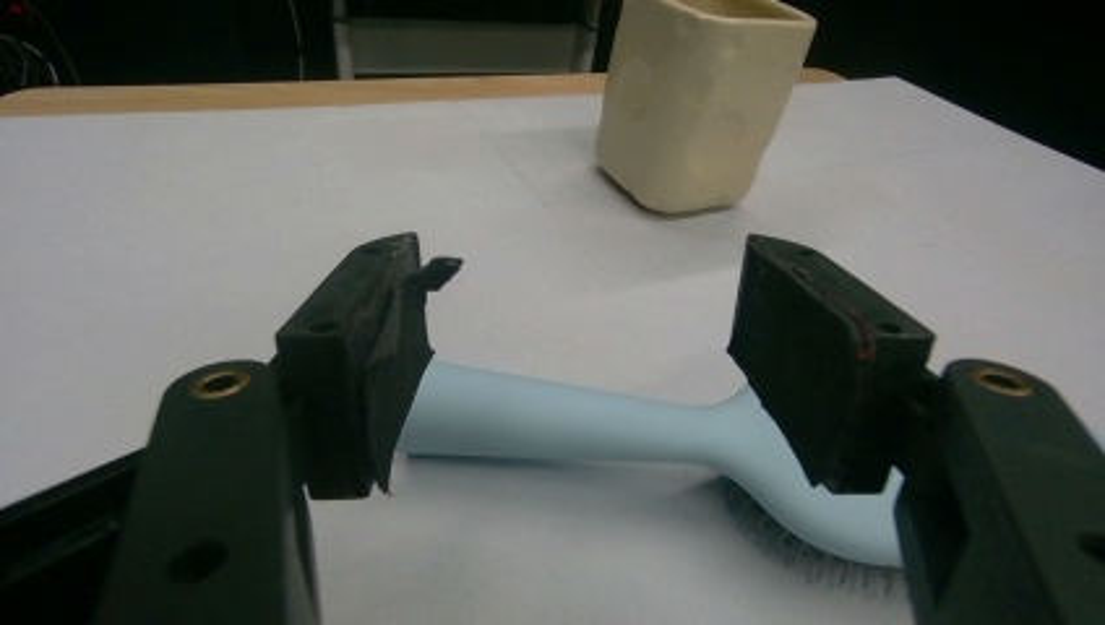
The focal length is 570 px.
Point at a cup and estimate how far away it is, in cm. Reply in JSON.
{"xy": [707, 58], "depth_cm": 26.4}
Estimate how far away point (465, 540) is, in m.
0.169
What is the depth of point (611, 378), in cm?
22.7
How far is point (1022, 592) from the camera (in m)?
0.050
